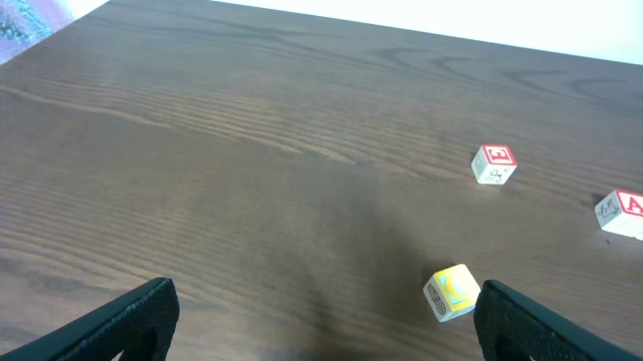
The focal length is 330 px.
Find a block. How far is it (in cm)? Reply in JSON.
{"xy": [452, 289], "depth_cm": 24.4}
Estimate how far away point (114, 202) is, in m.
0.32
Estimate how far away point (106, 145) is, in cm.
36.2
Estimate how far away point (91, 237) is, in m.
0.29
